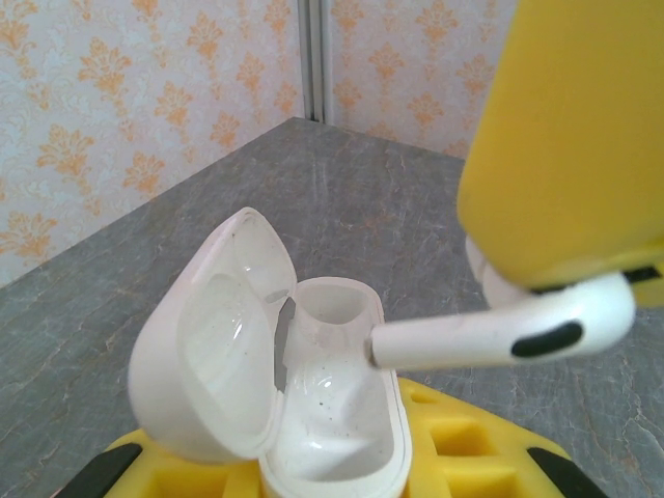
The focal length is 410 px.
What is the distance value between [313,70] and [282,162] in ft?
0.662

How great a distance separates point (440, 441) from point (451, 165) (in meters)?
0.542

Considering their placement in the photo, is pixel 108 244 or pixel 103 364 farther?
pixel 108 244

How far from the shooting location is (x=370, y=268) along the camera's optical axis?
41.4 cm

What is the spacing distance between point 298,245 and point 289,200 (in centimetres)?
8.9

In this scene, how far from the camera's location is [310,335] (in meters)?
0.082

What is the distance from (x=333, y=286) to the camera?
0.098 metres

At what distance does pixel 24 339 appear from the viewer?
355 millimetres

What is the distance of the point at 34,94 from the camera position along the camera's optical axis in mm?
376

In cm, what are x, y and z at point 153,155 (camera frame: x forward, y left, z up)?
(50.4, 21.6, 11.8)

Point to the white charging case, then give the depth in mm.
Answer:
(332, 415), 66 mm

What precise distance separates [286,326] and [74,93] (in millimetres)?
438

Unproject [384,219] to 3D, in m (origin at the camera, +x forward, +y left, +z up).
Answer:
(0.476, -0.067, 0.036)

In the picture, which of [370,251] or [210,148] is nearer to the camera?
[370,251]

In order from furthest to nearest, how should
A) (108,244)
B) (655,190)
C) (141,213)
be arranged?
(141,213) > (108,244) > (655,190)

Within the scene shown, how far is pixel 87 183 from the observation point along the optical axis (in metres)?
0.445

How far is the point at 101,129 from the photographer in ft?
1.438

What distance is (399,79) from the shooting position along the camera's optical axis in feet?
2.072
